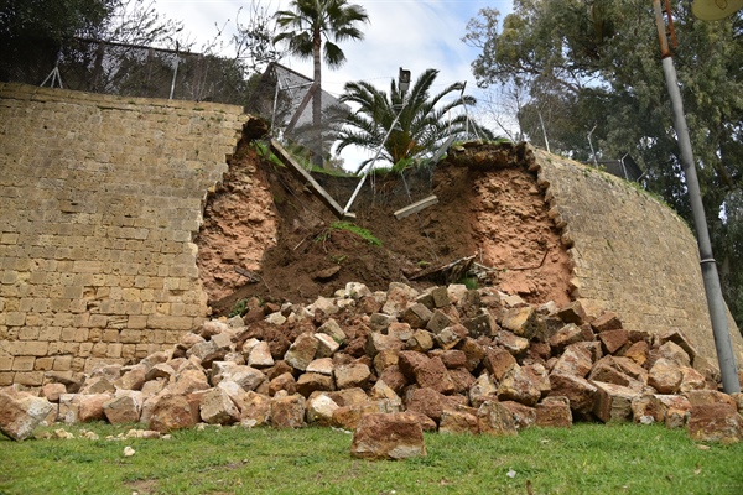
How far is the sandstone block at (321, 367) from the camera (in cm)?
677.7
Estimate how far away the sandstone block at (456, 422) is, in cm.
531.6
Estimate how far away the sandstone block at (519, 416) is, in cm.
563.3
